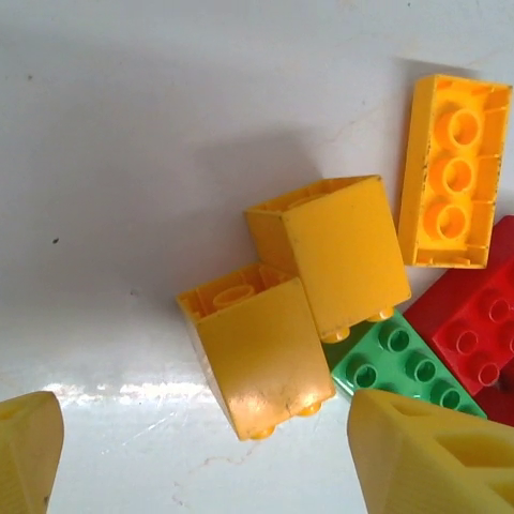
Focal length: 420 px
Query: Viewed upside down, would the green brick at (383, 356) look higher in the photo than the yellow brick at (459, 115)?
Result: yes
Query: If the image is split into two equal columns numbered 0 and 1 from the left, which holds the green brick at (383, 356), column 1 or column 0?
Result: column 1
